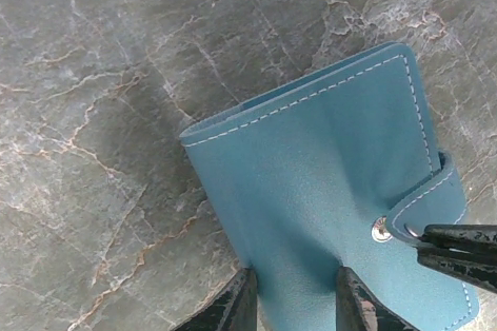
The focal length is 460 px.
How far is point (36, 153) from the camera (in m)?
0.127
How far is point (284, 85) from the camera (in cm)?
13.2
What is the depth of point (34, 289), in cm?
13.7
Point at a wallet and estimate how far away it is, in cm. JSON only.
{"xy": [329, 177], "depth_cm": 13.5}
